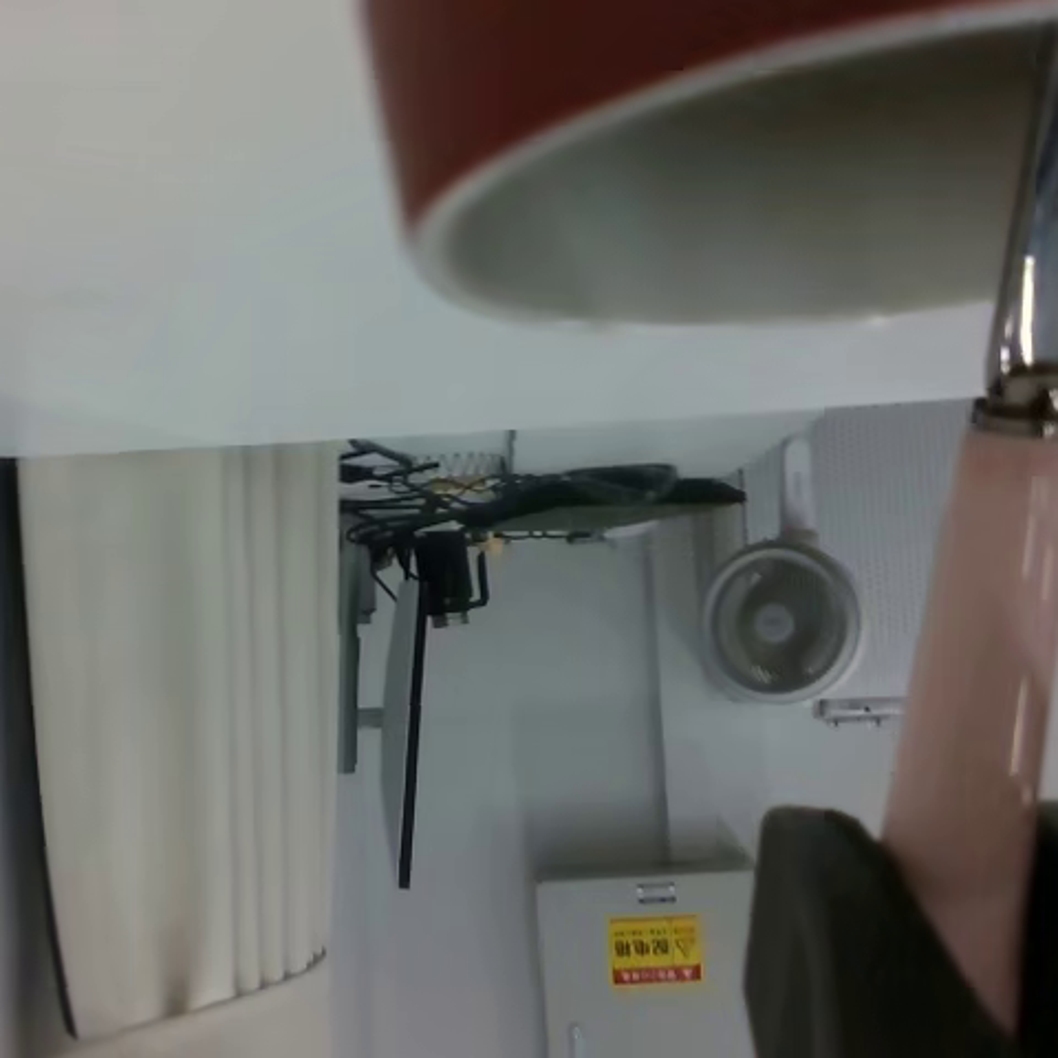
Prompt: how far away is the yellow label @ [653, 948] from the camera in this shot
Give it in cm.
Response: 238.4

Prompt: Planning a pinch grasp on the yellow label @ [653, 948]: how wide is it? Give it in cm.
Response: 16.1

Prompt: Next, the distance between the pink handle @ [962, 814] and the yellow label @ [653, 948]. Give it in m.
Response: 2.413

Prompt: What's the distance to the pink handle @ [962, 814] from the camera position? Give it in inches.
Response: 4.5

